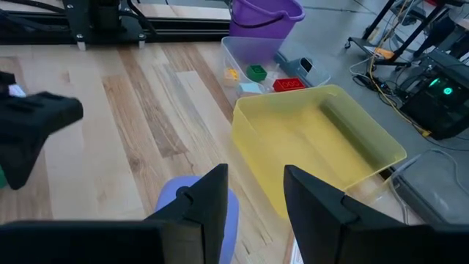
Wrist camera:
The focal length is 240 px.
How far do I need to slide sideways to line up with the yellow bin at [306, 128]?
(a) 0.13 m right
(b) 0.13 m left
Answer:
(a) 0.13 m right
Tell me if the tool tip is pointed at the green brick at [256, 72] with no more than 0.02 m of miss.
(a) Yes
(b) No
Answer:
(b) No
Still short of the green brick at [256, 72] after the jaws advance 0.88 m straight ahead?
(a) Yes
(b) No
Answer:
(b) No
